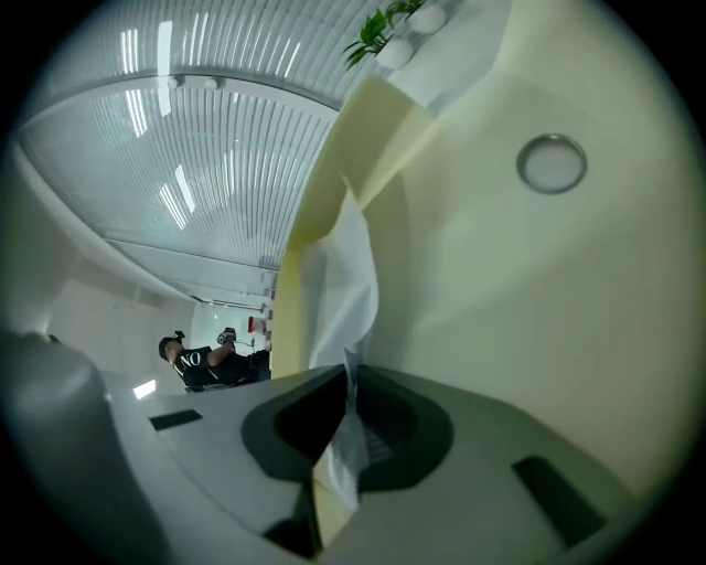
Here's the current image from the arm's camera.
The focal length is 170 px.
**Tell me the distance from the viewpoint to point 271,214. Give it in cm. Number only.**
60.2

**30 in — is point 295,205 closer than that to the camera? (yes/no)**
yes

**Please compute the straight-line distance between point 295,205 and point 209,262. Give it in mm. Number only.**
949

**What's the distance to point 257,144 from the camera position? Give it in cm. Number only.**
33.0

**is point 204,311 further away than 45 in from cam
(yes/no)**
yes

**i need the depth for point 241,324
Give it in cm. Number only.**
310.5

